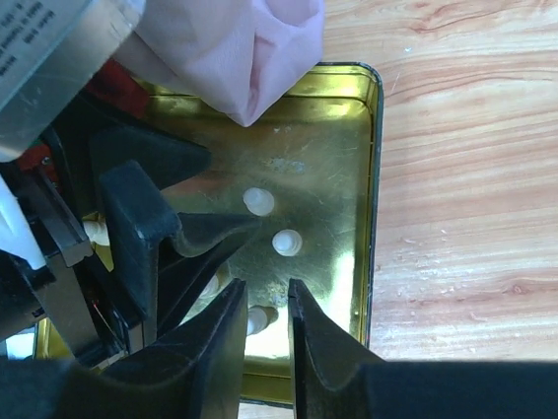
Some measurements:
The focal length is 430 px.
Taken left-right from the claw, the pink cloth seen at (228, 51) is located 1.5 cm to the left.
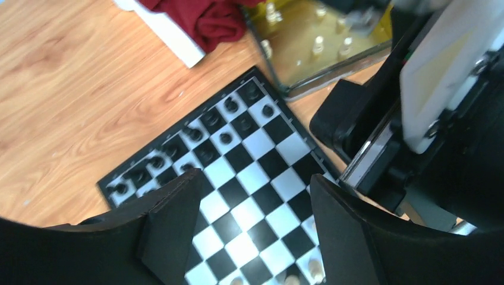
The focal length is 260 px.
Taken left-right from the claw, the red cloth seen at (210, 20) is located 6.4 cm to the left.
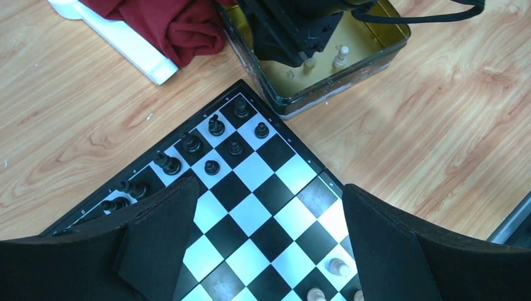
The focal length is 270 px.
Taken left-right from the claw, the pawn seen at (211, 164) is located 6.1 cm to the left.
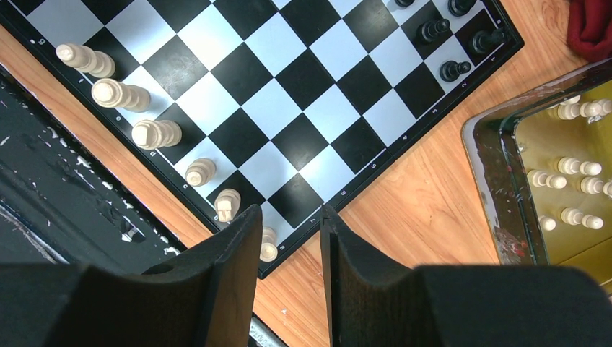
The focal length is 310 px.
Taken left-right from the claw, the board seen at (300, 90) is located 0.4 cm to the right.
